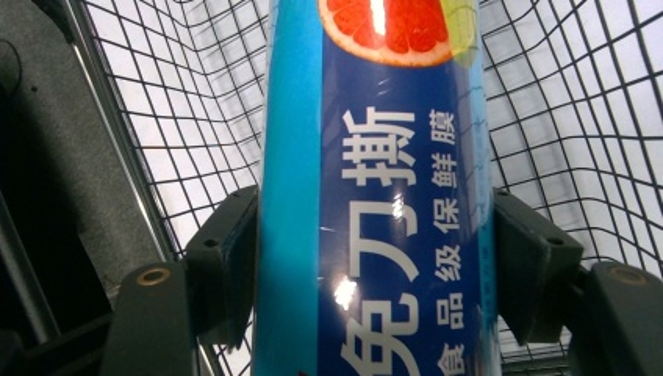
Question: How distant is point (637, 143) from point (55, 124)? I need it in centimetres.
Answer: 142.4

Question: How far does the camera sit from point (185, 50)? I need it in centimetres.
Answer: 17.5

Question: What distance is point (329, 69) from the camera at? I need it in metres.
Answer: 0.069

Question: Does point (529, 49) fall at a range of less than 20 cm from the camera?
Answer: Yes

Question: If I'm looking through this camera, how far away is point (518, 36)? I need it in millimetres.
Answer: 139

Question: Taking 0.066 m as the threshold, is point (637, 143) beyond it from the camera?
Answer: Yes

